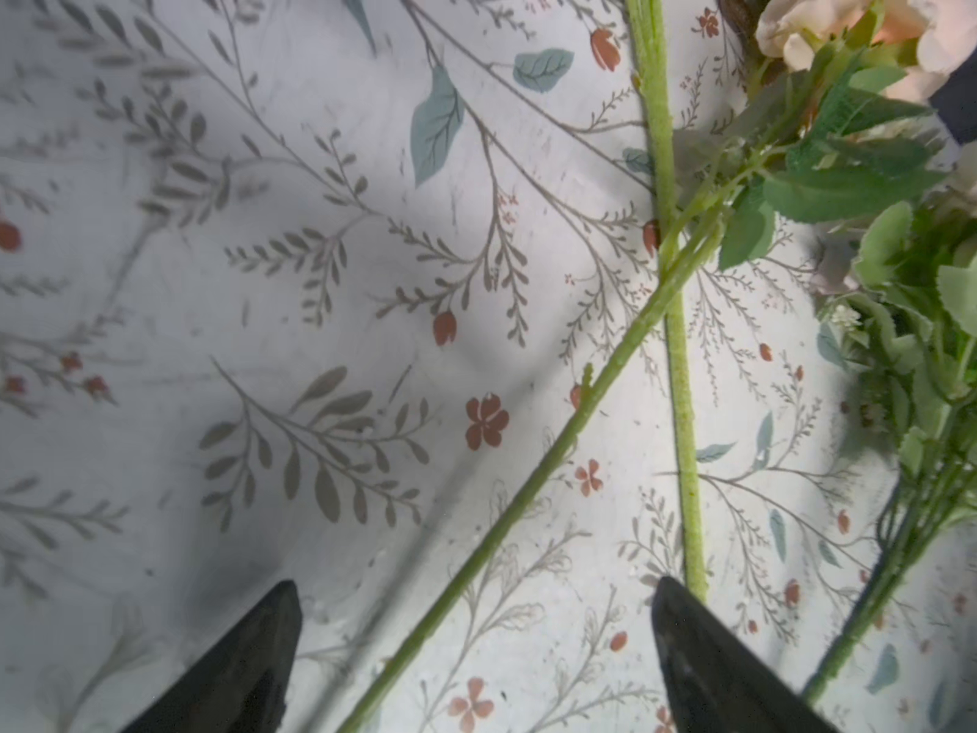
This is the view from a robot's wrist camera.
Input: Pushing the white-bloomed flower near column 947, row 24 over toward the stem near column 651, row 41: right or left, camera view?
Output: Left.
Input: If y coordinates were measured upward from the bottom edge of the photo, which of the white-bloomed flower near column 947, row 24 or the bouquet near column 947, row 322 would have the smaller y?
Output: The bouquet.
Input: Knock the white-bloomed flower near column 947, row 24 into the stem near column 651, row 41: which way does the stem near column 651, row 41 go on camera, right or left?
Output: Left.
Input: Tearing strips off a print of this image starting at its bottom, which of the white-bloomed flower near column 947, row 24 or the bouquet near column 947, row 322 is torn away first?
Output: The bouquet.
